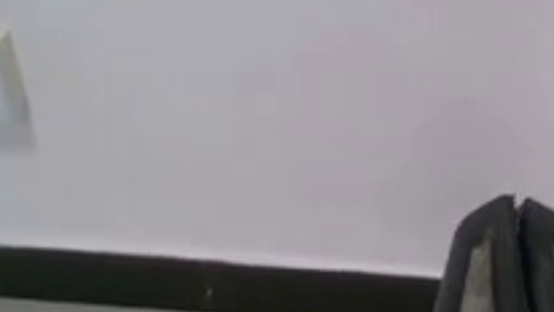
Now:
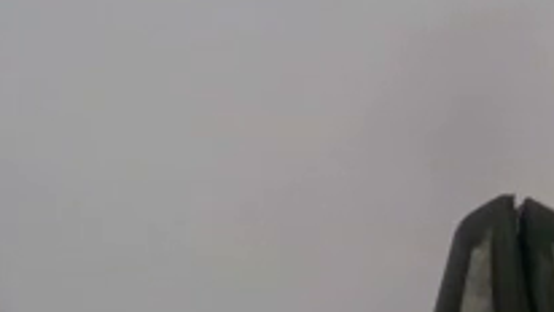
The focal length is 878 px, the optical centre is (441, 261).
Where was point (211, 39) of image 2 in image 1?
out of view
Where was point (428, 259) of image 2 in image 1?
out of view
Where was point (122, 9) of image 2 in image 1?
out of view
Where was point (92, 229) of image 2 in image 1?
out of view
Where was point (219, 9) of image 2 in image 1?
out of view
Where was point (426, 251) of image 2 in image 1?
out of view
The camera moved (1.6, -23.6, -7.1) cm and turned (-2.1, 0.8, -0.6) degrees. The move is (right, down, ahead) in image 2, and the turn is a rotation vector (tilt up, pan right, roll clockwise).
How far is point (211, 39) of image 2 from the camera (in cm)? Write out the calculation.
Match in image 1: out of view, so can't triangulate
Estimated depth ≈ 47.6 cm
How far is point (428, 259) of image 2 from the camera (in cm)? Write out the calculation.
Match in image 1: out of view, so can't triangulate
Estimated depth ≈ 57.8 cm
